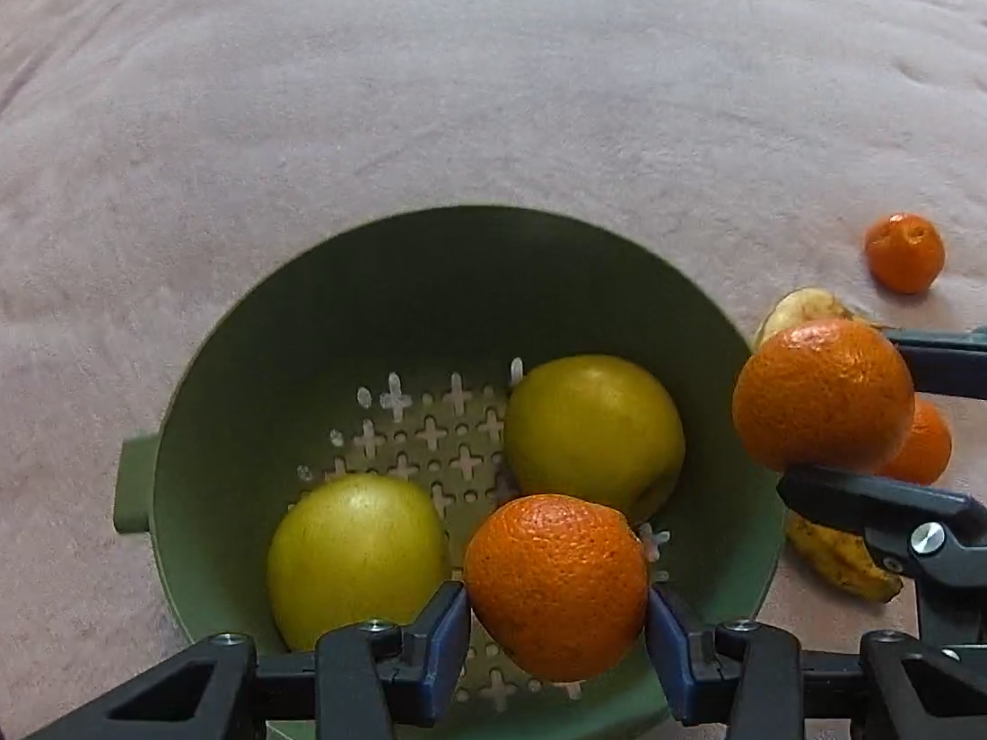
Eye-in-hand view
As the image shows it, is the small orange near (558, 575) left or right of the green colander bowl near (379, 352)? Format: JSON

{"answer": "right"}

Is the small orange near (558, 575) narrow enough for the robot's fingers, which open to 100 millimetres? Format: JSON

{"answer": true}

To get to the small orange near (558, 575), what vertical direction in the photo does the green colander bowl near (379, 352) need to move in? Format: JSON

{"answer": "down"}

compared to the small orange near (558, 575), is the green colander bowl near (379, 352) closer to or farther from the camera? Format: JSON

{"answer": "farther"}

